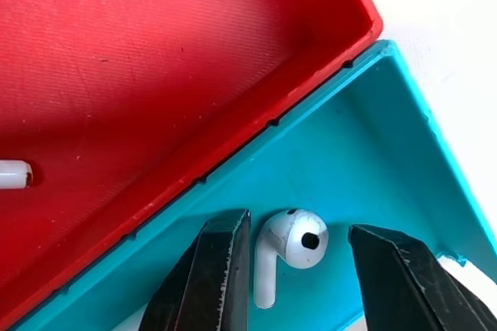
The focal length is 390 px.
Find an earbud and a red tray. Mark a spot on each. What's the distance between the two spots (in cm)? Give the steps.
Earbud: at (293, 235), depth: about 9.4 cm
Red tray: at (123, 82), depth: about 8.6 cm
Offset in the image plane: about 5.1 cm
Depth offset = 9.4 - 8.6 = 0.8 cm
Straight-line distance = sqrt(offset in the image plane^2 + depth offset^2) = sqrt(5.1^2 + 0.8^2) = 5.2 cm
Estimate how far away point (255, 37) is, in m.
0.09
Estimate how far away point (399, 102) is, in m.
0.08
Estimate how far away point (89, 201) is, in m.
0.09
